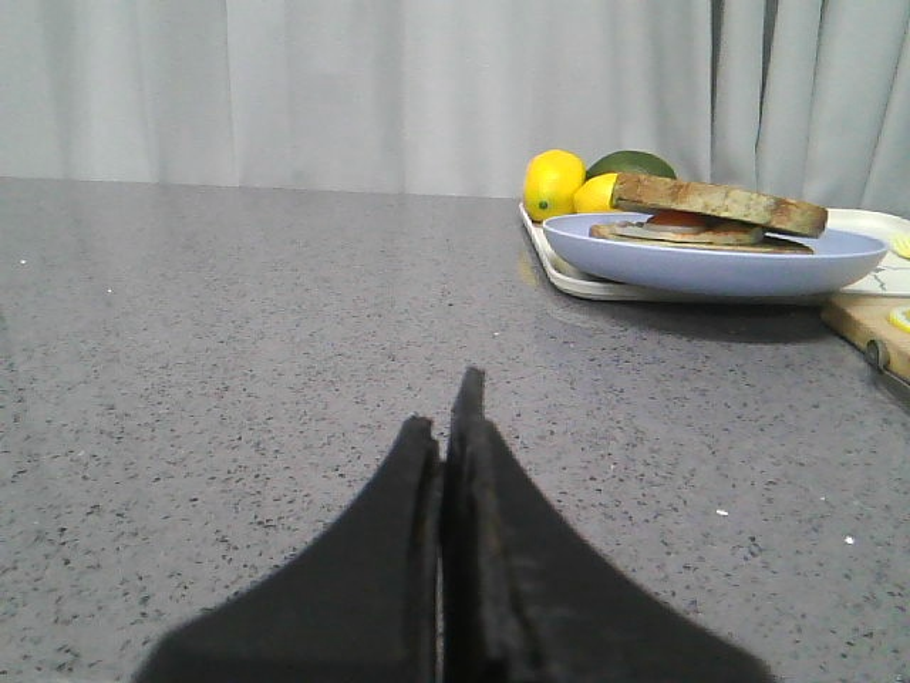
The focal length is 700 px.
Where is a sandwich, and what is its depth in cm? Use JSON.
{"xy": [693, 214], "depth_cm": 47.4}
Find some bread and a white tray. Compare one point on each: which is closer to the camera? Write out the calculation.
Bread: pixel (636, 192), depth: about 45.9 cm
White tray: pixel (889, 281), depth: about 53.9 cm
Comparison: 45.9 < 53.9
Closer: bread
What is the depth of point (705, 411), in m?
0.337
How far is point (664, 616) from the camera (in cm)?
6.6
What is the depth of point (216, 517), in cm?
25.1
